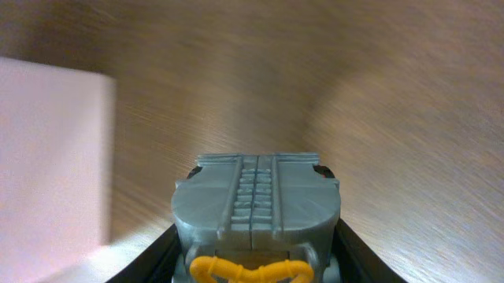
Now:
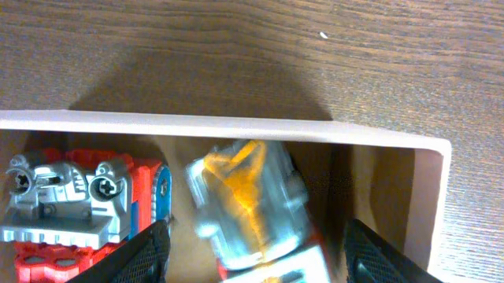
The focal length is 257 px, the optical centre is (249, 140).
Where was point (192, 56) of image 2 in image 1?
[30, 19]
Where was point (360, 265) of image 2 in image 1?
on the gripper
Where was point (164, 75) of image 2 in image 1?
[20, 32]
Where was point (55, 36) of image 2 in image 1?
out of view
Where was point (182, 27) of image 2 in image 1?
[25, 0]
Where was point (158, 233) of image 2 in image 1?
on the gripper
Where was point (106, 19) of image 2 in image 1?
out of view
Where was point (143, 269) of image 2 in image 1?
on the gripper
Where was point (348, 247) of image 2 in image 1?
on the gripper
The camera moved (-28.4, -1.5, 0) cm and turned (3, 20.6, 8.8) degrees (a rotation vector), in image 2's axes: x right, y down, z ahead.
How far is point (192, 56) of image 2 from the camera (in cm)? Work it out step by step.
In image 1: (30, 19)
Lens distortion: small
Corrected for the turn = (30, 19) rotated by (-3, -20.6, -8.8) degrees = (-233, 34)
Shift in x = -233 - 192 = -425 px
Pixels from centre = -233 - 249 = -482 px
Depth = (focal length × move right - pixels from centre × move ahead) / shift = (257 × (-28.4) - (-482) × 0) / (-425) = (-7298.8 - 0) / (-425) = -7298.8 / (-425) = 17.2 cm
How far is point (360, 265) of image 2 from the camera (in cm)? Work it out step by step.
In image 1: it moves with the camera, so can't triangulate
Depth ≈ 7.9 cm
